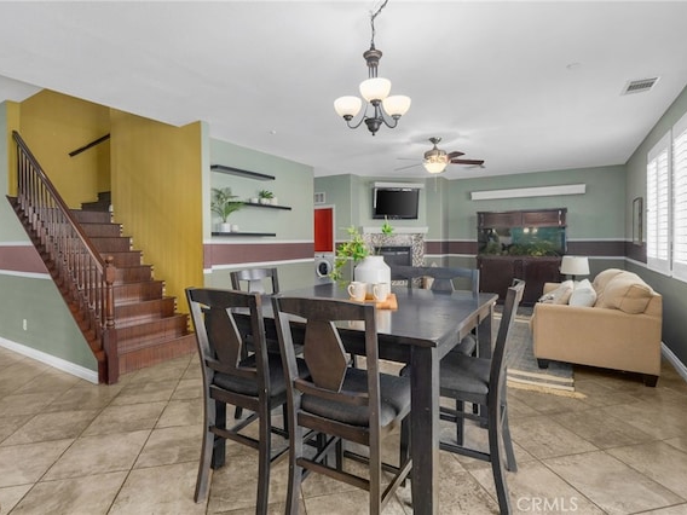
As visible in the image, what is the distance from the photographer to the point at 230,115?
4034mm

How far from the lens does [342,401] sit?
1413mm

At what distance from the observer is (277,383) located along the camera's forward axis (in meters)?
1.77

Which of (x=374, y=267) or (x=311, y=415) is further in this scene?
(x=374, y=267)

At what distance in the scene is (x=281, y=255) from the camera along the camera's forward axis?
5.90m

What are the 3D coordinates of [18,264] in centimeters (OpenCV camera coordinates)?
(-361, 7, 429)

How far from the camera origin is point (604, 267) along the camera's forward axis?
21.9 ft

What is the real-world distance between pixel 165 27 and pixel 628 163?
22.9 feet

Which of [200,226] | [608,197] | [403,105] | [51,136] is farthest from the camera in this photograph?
[608,197]

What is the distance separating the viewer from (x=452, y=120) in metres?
4.12

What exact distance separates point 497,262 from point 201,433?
236 inches

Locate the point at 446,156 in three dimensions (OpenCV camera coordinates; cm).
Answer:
(123, -120, 445)

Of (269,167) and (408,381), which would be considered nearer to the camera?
(408,381)

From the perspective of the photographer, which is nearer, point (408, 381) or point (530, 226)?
point (408, 381)

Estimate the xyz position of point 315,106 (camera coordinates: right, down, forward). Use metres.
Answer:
(-0.28, -1.50, 3.76)

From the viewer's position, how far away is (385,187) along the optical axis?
24.5 feet

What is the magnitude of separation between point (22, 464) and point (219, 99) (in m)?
3.09

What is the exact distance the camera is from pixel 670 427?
2410mm

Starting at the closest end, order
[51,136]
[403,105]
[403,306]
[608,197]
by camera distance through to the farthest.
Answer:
[403,306] < [403,105] < [51,136] < [608,197]

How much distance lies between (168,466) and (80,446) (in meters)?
0.69

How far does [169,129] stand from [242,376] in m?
3.92

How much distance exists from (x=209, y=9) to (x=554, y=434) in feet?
10.9

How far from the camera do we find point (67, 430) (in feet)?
8.48
